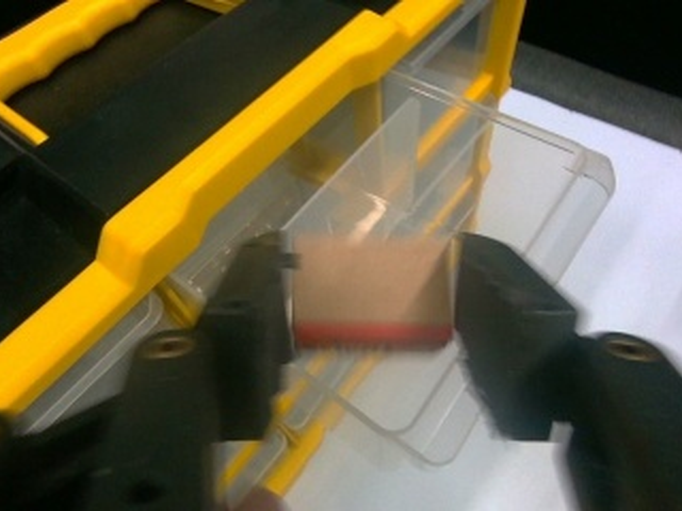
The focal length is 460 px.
Could you estimate how far the surface at (269, 139) is from the camera? [m]
0.152
Can you tell me whether the surface at (169, 292) or the surface at (122, 273) is closer to the camera?
surface at (122, 273)
I wonder if the surface at (356, 267) is further away from the camera than the surface at (105, 120). Yes or no?
no
Hey, which is nearer the camera, the surface at (659, 267) or the surface at (244, 124)?
surface at (244, 124)
Can you measure the surface at (356, 267) to the surface at (659, 267)? [m]
0.459
How distant is the surface at (105, 120) from the surface at (169, 292)? [m]
0.064
